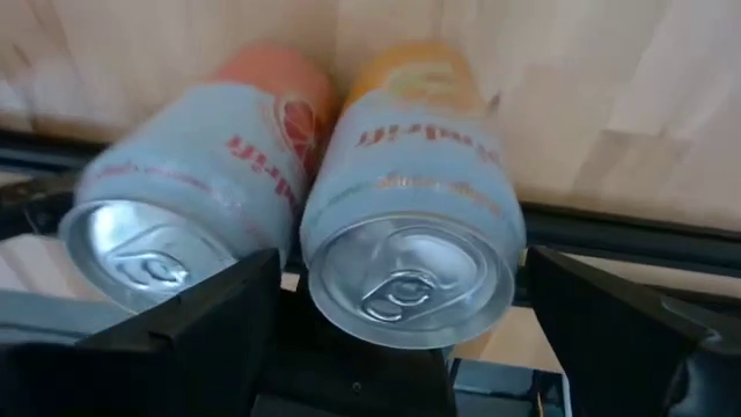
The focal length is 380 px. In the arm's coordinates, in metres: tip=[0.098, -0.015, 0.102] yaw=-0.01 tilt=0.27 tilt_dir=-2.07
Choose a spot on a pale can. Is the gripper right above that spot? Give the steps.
Pale can: pixel (412, 225)
Where the gripper would land: (411, 122)
Gap right in the image ~ 0.002 m
Gap up in the image ~ 0.023 m (measured parallel to the ground, though from here the point appears below the landing spot)
Image right, in the arm's axes = (cos(yaw), sin(yaw)) = (cos(-0.01), sin(-0.01)) = (1.000, -0.010)
Image up, in the arm's axes = (-sin(yaw), cos(yaw)) = (0.010, 1.000)
Move = gap right * image right + gap up * image up = 0.002 * (1.000, -0.010) + 0.023 * (0.010, 1.000) = (0.002, 0.023) m
New position = tip + move = (0.098, -0.015) + (0.002, 0.023) = (0.100, 0.008) m
Length of the move = sqrt(0.002**2 + 0.023**2) = 0.023 m
Lined up (within 0.02 m)? 0.023 >= 0.02, so no
